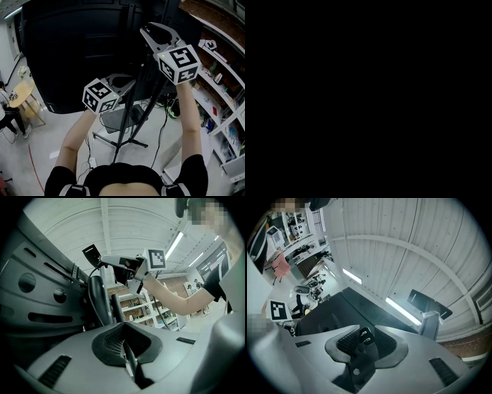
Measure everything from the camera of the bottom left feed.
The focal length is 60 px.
<question>Quick one: depth of pixel (x=148, y=258)?</question>
<answer>0.13m</answer>
<question>Where along the depth axis is pixel (x=70, y=295), counting from the camera?</question>
<answer>0.11m</answer>
<question>Any idea how far pixel (x=70, y=295) is from pixel (x=131, y=305)?</question>
<answer>1.73m</answer>
<question>Where along the depth axis is pixel (x=171, y=287), counting from the camera?</question>
<answer>2.95m</answer>
<question>Find the depth of pixel (x=153, y=305).</question>
<answer>2.43m</answer>
<question>Is the camera more than 0.9m away from pixel (x=131, y=305)? Write 1 for yes and 0 for no.</question>
<answer>1</answer>
